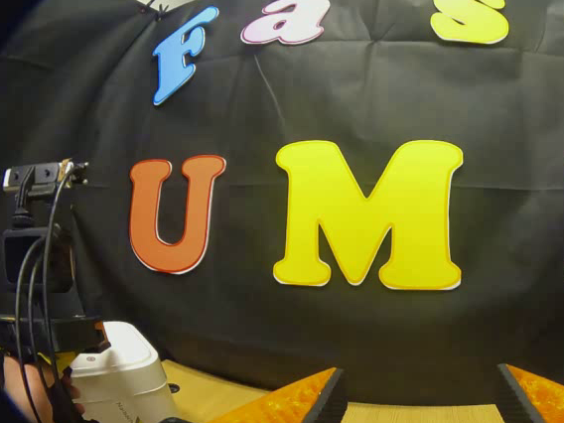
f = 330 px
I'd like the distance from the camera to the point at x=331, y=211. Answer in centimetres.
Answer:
about 57.7 cm
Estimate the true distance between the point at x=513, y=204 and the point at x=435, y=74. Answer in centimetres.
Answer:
about 33.5 cm
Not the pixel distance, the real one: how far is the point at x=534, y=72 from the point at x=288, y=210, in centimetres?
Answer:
about 60.6 cm
